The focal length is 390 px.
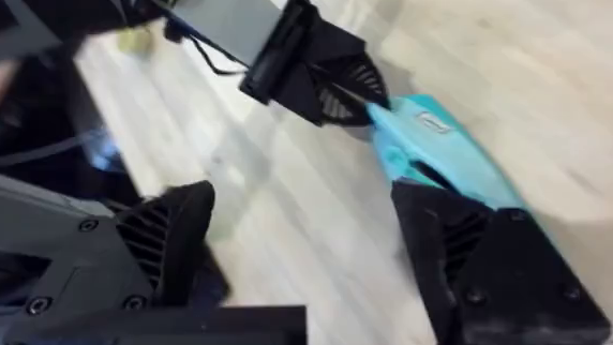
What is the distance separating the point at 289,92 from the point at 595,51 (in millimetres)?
269

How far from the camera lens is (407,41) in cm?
43.4

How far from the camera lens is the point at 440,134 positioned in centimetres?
35.5

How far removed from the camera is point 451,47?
0.408m

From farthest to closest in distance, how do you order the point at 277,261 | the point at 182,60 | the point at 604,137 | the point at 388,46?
1. the point at 182,60
2. the point at 277,261
3. the point at 388,46
4. the point at 604,137

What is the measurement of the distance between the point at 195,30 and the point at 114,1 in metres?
0.061

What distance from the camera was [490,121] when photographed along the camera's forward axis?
38.3cm

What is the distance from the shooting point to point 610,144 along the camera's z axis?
332mm

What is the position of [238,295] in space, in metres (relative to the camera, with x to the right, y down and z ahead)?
(-0.090, 0.163, 0.523)

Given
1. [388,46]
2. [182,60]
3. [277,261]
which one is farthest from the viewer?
[182,60]

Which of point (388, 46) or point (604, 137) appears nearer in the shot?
point (604, 137)

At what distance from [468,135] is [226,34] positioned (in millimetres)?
239

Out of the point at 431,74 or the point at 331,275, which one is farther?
the point at 331,275

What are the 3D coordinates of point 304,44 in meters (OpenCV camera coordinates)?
(-0.002, -0.115, 0.348)

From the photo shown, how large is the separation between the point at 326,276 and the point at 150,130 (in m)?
0.403

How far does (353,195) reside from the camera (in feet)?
1.482

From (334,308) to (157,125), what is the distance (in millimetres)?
421

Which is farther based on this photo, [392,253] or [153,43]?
[153,43]

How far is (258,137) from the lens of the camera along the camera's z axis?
1.755 ft

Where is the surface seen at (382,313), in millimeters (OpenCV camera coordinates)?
(80, 149, 421)

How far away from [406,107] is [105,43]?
0.667m

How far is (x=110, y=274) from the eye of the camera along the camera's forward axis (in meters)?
0.118

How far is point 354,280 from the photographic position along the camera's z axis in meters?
0.441
